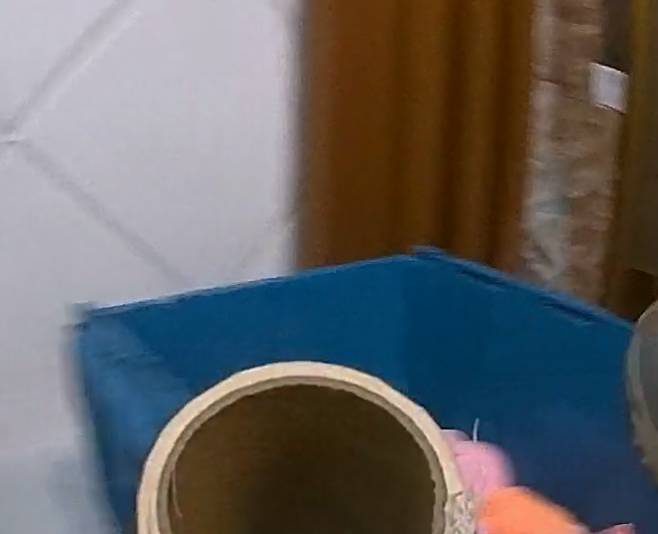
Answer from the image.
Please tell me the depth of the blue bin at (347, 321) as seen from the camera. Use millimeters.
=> 663 millimetres
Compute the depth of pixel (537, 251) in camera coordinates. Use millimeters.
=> 1190 millimetres
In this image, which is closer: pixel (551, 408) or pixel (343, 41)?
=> Pixel (551, 408)
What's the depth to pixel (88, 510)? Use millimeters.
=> 666 millimetres
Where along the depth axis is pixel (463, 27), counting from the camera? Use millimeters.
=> 946 millimetres
